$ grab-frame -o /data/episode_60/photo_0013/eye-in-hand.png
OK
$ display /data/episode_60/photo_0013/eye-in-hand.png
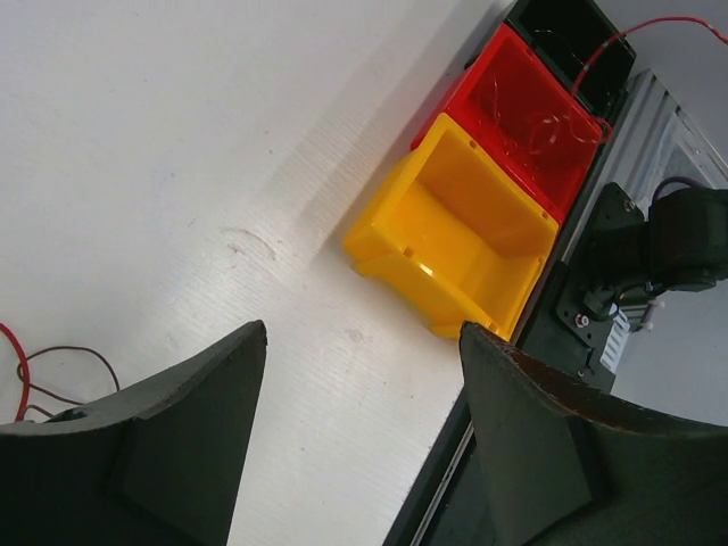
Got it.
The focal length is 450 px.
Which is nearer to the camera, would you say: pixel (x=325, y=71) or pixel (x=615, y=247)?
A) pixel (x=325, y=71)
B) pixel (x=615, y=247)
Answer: A
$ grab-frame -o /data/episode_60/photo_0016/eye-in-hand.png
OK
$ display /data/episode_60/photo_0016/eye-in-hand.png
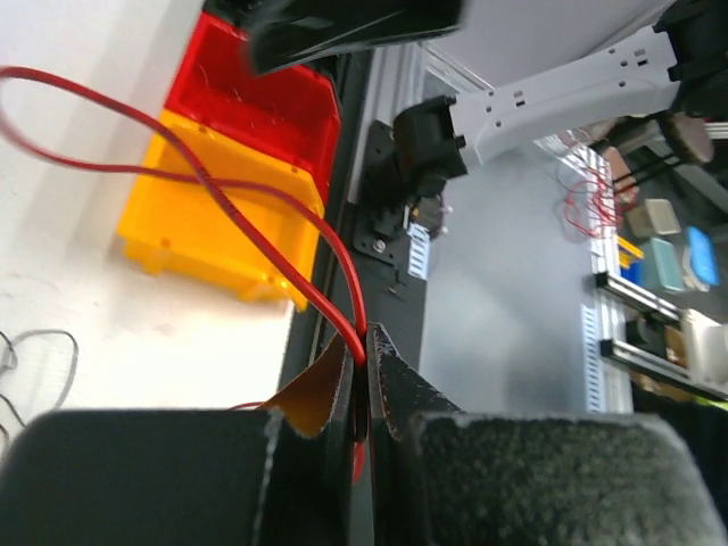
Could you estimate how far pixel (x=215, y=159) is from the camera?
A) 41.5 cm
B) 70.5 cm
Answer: A
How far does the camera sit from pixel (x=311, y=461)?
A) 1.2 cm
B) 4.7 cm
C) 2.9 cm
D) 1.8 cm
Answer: B
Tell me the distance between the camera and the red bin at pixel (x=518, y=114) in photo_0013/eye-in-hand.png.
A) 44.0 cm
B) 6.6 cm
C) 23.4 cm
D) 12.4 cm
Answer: A
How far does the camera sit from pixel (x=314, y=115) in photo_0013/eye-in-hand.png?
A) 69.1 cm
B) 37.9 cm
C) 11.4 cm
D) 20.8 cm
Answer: B
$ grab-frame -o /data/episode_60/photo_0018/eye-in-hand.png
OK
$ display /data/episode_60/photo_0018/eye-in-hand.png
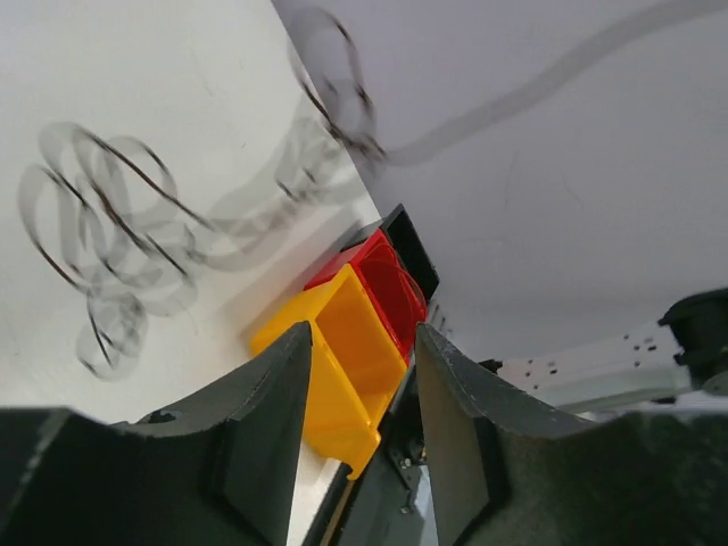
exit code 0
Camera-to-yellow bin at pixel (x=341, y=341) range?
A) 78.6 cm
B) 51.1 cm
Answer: B
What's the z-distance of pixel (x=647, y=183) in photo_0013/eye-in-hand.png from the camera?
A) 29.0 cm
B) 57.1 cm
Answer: B
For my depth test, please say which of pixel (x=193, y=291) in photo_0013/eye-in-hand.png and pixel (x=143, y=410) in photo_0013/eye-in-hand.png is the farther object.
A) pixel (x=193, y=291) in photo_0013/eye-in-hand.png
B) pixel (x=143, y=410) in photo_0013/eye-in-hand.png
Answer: A
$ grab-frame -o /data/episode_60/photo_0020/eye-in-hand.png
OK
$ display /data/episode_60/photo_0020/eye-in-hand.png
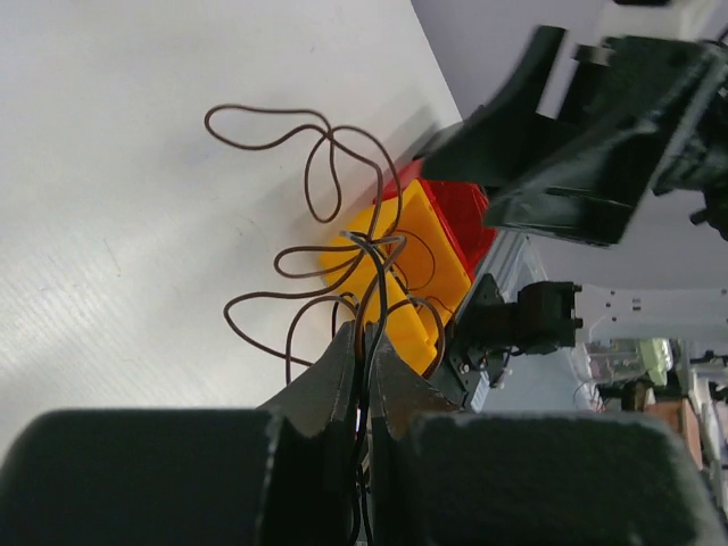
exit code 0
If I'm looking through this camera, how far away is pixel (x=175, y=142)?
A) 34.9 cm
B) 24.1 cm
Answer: A
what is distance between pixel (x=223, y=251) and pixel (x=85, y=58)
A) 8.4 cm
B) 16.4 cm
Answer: B
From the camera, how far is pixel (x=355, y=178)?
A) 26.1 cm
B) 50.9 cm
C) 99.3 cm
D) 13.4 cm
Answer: B
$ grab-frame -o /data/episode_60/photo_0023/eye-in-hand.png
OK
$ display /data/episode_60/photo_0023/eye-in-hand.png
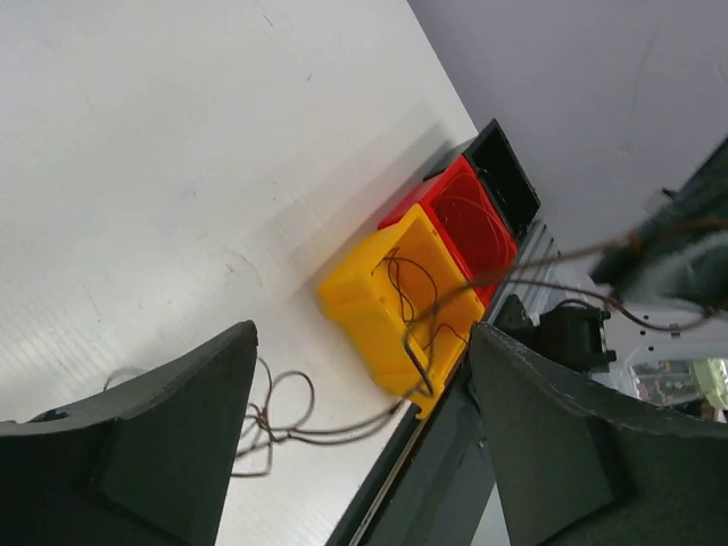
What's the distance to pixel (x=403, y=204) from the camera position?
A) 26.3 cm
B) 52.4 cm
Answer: B
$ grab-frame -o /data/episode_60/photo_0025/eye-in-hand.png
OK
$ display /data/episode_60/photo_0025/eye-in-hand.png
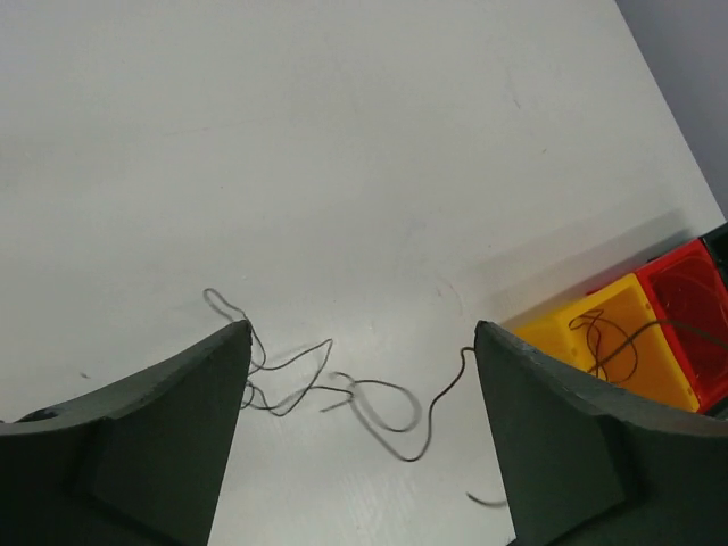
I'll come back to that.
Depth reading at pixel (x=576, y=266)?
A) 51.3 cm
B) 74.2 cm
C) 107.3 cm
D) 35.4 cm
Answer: A
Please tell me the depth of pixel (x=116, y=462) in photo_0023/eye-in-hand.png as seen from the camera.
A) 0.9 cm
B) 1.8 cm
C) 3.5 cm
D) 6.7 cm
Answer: D
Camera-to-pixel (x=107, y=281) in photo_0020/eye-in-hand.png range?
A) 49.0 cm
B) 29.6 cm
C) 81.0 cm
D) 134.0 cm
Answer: B
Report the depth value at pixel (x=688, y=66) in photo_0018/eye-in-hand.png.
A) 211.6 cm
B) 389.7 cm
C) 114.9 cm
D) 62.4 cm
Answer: D
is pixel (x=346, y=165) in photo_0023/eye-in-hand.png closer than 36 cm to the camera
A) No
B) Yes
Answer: A
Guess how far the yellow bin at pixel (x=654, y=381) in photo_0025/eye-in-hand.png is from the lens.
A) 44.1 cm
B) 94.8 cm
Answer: A
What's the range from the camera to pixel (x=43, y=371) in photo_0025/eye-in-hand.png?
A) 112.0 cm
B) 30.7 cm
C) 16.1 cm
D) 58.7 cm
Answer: B
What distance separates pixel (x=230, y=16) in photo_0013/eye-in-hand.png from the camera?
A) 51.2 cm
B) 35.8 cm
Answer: B
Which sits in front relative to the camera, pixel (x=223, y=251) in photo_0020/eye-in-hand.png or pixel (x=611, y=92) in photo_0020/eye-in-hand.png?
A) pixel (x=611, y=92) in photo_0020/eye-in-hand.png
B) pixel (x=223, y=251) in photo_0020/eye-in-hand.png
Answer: A
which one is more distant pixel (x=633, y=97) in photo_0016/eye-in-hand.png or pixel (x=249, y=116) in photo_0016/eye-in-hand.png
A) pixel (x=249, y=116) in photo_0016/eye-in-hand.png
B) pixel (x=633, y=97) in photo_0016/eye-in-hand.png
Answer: A
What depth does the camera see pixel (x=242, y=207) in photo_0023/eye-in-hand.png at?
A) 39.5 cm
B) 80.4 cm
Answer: A
